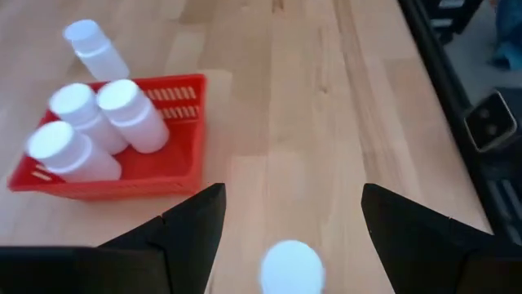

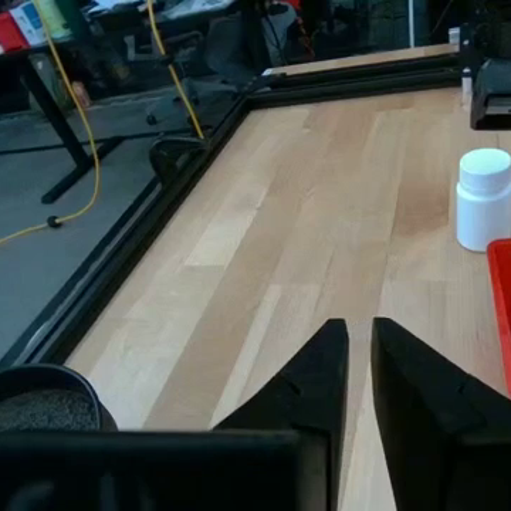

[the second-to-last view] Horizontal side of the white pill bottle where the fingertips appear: right
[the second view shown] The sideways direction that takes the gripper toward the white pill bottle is right.
